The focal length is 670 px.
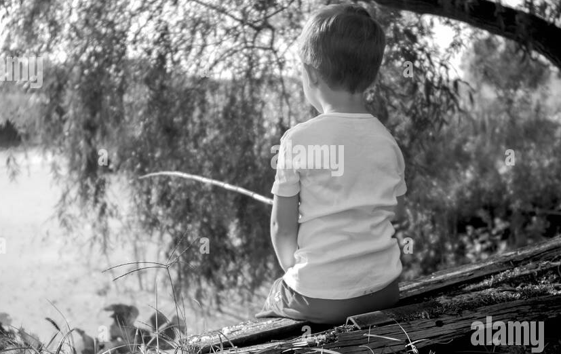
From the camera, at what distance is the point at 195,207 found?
3.91 metres

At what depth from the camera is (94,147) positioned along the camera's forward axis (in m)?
3.84

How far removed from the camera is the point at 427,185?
4344 mm

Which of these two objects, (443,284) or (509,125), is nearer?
(443,284)

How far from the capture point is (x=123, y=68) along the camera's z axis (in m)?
3.78

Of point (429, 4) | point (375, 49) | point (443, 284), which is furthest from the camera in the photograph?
point (429, 4)

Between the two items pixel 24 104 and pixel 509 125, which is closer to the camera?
pixel 24 104

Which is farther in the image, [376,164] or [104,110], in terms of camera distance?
[104,110]

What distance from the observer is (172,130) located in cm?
386

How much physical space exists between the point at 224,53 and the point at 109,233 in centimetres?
127

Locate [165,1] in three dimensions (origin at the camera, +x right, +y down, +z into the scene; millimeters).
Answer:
(-636, -969, 3767)

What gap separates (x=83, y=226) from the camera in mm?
4041

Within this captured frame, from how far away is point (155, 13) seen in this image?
375 cm

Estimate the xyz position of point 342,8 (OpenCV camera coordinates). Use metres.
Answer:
(0.17, -0.45, 1.82)

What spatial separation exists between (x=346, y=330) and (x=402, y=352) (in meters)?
0.15

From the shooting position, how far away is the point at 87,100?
3758mm

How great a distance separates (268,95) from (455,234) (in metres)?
2.09

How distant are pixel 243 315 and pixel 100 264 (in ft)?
3.30

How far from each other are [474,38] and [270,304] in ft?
8.87

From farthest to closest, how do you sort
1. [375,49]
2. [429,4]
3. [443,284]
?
1. [429,4]
2. [443,284]
3. [375,49]

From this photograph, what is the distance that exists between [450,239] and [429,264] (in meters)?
0.26

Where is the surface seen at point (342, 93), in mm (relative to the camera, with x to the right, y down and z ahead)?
(171, -227, 1840)

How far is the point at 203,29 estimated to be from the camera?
3801 millimetres
